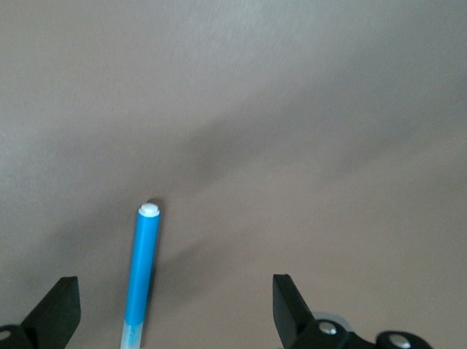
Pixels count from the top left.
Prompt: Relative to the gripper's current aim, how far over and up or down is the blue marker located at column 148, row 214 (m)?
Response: left: 0.024 and up: 0.015

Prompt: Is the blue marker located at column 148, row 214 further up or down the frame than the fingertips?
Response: up

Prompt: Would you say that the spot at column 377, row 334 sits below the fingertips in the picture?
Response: yes

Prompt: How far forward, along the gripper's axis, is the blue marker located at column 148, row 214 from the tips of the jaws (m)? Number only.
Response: 0.072

